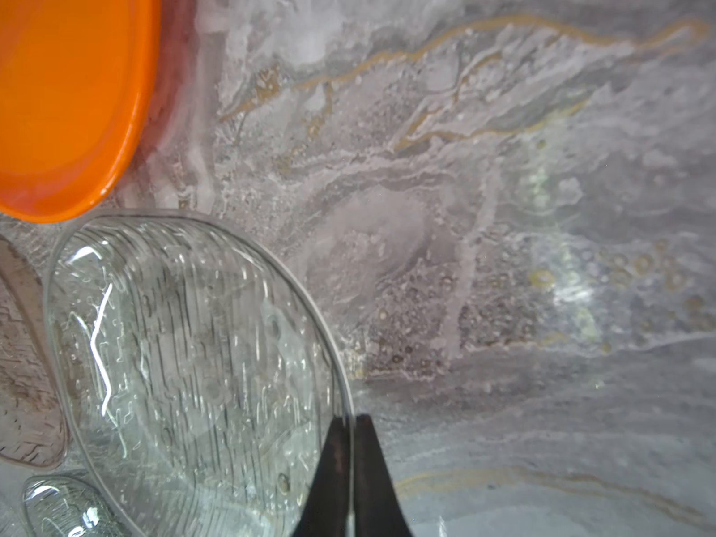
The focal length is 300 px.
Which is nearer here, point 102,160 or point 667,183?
point 667,183

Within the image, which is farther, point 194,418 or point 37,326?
point 37,326

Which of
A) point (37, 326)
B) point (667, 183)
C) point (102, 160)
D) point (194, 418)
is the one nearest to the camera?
point (667, 183)

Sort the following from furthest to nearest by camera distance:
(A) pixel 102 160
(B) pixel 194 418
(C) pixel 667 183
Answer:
(B) pixel 194 418
(A) pixel 102 160
(C) pixel 667 183

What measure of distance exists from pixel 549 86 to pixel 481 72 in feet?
0.051

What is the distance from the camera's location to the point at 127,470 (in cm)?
16.5

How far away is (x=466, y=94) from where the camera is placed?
7.6cm

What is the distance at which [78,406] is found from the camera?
0.163 m

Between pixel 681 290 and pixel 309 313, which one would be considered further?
pixel 309 313

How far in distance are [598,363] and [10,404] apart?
33.6 centimetres

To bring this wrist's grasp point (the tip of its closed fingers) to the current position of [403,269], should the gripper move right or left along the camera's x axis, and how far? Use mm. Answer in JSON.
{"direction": "right", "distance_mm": 17}

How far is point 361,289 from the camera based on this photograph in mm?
99

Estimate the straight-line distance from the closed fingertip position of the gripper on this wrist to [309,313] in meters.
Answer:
0.039

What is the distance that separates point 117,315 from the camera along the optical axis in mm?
137

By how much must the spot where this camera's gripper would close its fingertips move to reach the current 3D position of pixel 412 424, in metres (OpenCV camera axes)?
(0.022, 0.002, 0.011)

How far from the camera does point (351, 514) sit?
0.236ft

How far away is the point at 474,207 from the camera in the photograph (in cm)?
8.2

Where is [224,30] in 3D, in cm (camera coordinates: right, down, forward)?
(-4.0, -6.7, 8.8)

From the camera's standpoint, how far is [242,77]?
0.296ft

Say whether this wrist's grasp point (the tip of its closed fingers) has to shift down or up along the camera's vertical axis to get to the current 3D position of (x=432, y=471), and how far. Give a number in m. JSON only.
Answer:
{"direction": "down", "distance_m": 0.019}

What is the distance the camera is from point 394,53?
0.254ft

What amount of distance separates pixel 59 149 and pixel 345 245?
4.87 inches

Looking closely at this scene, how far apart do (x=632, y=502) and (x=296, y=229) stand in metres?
0.126

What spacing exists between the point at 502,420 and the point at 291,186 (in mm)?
96

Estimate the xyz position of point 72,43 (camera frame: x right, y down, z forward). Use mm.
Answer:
(-102, -74, 101)

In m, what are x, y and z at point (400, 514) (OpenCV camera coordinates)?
(0.009, 0.047, 0.063)
